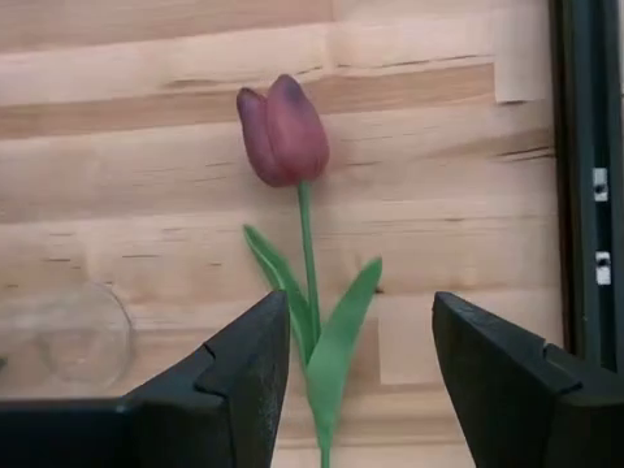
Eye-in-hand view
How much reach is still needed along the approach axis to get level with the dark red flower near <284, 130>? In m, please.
0.08
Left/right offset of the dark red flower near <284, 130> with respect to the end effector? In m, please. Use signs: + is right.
-0.03
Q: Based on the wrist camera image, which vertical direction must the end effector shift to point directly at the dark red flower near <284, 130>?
up
